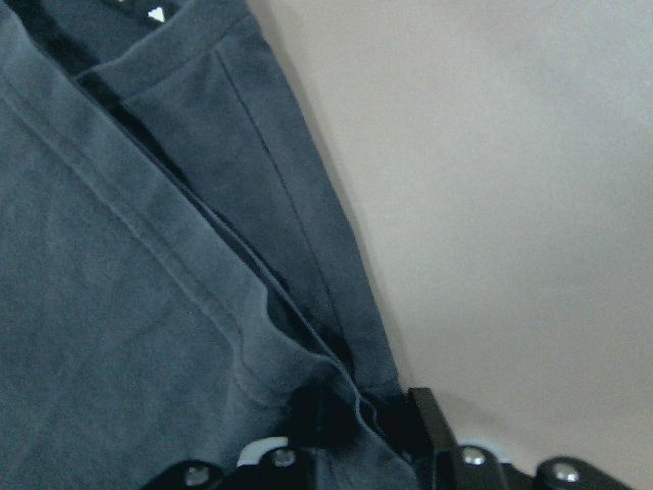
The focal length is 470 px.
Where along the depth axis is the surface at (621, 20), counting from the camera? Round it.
15 cm
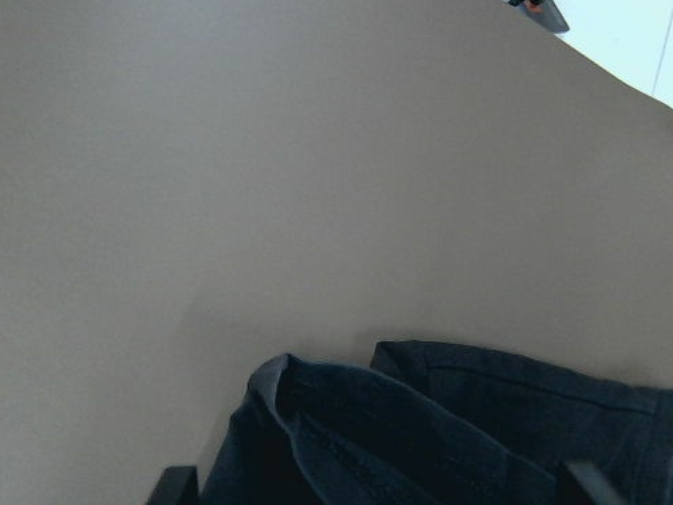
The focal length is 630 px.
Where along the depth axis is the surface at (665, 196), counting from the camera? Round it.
32 cm
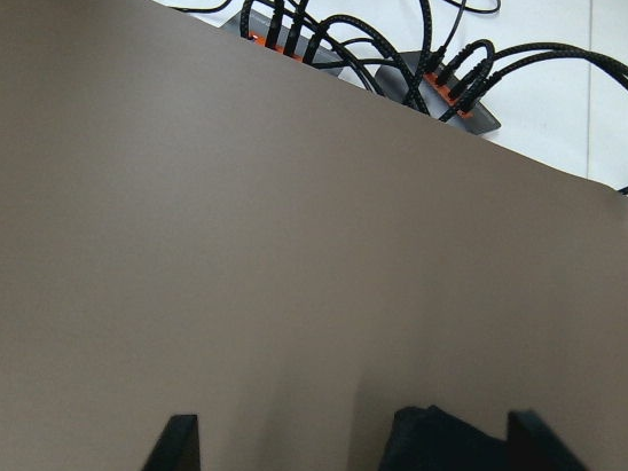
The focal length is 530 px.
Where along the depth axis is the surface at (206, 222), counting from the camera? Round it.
23 cm
